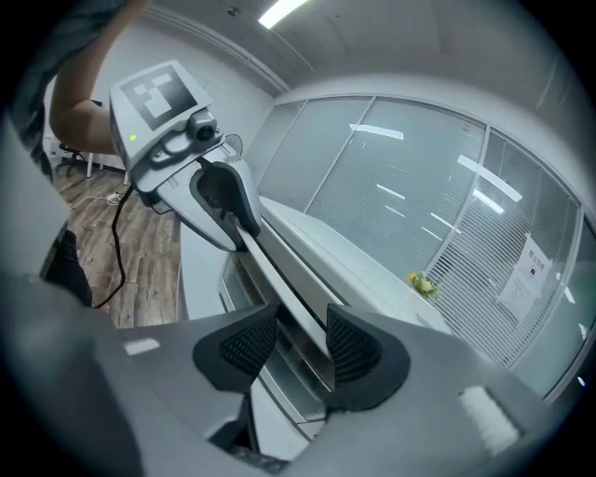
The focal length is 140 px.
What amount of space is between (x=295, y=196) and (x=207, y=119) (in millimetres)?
1471

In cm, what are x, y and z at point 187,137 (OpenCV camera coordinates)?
(-10.6, -9.5, 9.6)

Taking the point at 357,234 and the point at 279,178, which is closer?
the point at 357,234

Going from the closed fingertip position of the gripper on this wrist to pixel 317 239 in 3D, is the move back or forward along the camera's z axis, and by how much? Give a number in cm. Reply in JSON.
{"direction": "forward", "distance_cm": 7.0}

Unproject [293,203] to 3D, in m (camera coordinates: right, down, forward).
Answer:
(-0.063, -0.366, 1.523)

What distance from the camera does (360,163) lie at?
3.524ft

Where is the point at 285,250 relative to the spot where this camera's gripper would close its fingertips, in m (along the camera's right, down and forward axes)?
(-0.008, -0.039, 0.044)

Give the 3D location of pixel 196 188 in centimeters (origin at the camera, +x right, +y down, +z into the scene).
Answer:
(-9.8, -4.6, 11.2)

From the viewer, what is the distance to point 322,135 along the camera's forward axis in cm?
138.5

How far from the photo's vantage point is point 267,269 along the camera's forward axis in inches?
4.70

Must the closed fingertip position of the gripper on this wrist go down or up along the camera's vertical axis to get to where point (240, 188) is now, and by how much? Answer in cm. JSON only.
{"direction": "up", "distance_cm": 10.6}

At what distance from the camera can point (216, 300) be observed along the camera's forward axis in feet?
0.99

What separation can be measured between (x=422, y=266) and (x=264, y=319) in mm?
1034

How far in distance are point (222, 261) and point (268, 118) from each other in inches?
123.82

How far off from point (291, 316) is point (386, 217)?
3.425 ft

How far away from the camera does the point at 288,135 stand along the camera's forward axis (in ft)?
5.89

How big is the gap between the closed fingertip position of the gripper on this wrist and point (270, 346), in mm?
36

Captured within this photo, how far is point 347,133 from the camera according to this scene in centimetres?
118.0

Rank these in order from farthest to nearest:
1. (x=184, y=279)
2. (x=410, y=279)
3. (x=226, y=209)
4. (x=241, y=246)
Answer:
(x=410, y=279)
(x=184, y=279)
(x=226, y=209)
(x=241, y=246)

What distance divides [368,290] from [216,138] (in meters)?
0.22

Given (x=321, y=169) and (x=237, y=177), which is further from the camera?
(x=321, y=169)

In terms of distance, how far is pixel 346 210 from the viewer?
1.12 meters

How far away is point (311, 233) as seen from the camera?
193 millimetres

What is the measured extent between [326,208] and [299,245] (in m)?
1.16

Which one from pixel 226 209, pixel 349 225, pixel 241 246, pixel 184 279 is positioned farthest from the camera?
pixel 349 225

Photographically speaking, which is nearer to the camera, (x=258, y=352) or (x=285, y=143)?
(x=258, y=352)

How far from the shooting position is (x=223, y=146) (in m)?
0.13
